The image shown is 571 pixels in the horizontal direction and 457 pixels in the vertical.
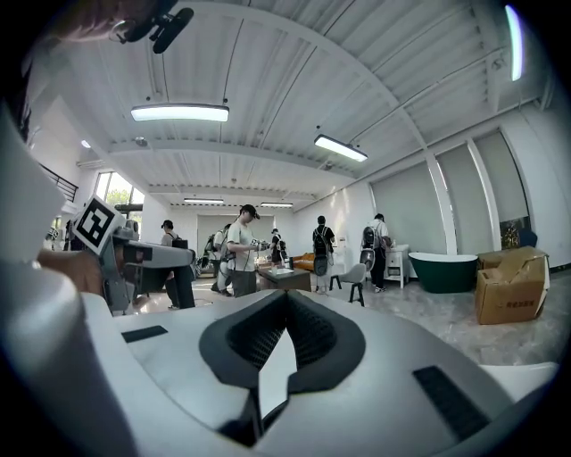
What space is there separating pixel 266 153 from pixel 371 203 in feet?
9.421

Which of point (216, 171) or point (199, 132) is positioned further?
point (216, 171)

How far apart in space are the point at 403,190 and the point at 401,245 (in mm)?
1291

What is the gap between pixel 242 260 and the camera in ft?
5.310

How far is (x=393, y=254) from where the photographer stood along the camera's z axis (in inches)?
90.32

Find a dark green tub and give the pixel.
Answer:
(442,269)

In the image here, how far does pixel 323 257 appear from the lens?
2.710 meters

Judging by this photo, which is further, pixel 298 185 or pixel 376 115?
pixel 298 185

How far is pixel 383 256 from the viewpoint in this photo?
2240mm

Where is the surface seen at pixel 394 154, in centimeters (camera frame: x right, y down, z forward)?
(245.0, -157.7, 235.0)

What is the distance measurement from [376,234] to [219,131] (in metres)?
3.254

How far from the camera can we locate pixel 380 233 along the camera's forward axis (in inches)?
87.95

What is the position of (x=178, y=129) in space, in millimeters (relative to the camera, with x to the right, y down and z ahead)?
(-1671, -1485, 1514)

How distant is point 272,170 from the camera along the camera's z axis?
10.335 ft

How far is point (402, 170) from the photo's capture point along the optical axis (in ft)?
8.145

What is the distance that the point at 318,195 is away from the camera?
4.927 m

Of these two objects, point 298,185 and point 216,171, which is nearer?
point 216,171

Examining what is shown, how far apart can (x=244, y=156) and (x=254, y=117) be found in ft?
2.438
